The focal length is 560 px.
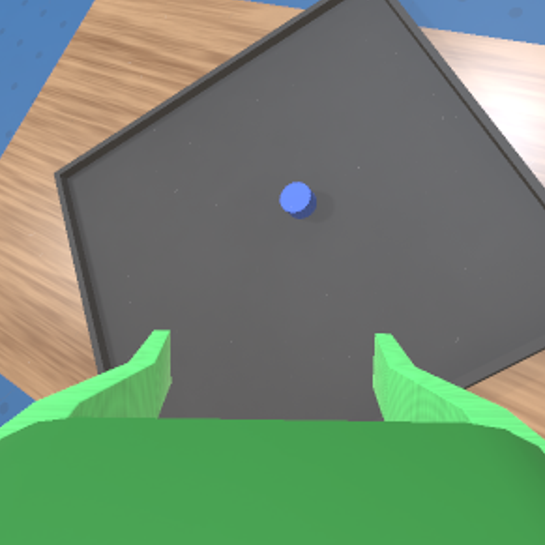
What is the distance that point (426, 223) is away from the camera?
12.73 inches

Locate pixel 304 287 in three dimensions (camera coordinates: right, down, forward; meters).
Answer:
(0.019, 0.007, 0.343)

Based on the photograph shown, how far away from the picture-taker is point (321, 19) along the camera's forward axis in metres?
0.390

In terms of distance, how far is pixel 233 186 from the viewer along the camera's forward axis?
0.383m

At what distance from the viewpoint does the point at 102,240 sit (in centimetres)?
41.6

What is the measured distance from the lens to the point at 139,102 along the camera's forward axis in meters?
0.444

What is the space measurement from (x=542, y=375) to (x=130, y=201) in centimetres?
29.2

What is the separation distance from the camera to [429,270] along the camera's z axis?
1.037ft

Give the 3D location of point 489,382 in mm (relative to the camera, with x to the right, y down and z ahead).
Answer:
(111, 54, 294)

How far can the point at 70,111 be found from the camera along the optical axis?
1.552ft

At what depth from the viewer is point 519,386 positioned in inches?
11.34
